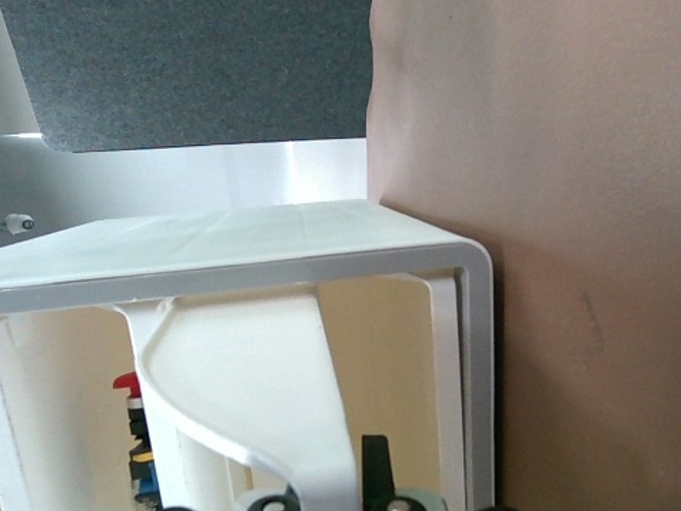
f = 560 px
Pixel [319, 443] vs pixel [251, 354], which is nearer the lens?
pixel [319, 443]
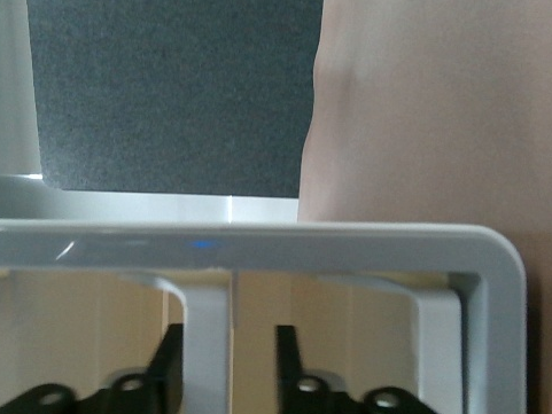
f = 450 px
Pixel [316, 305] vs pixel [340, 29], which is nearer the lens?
pixel [316, 305]
